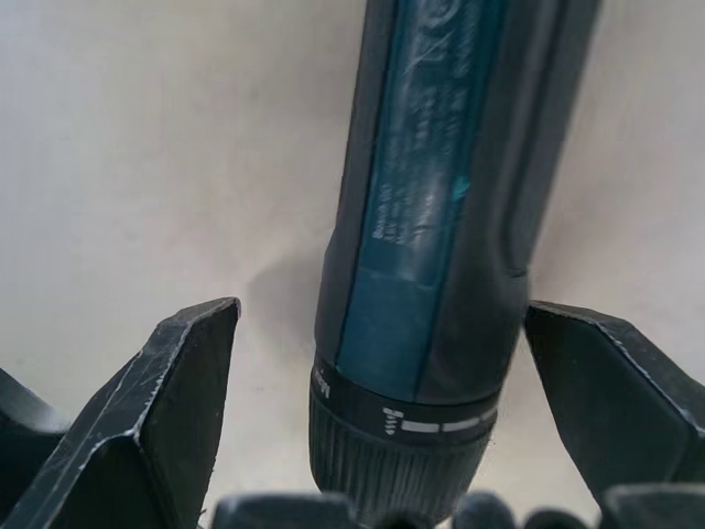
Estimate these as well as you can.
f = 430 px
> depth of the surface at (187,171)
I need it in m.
The surface at (187,171) has a depth from the camera of 0.100 m.
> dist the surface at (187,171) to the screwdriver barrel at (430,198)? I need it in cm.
In the real scene, the surface at (187,171) and the screwdriver barrel at (430,198) are separated by 6.2 cm, point to point.
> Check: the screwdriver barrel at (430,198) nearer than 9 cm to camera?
Yep.
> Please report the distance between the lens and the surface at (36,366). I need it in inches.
The camera is separated from the surface at (36,366) by 4.9 in.
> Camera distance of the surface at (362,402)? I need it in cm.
In camera coordinates, the surface at (362,402) has a depth of 7.8 cm.
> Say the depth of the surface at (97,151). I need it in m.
The surface at (97,151) is at a depth of 0.100 m.
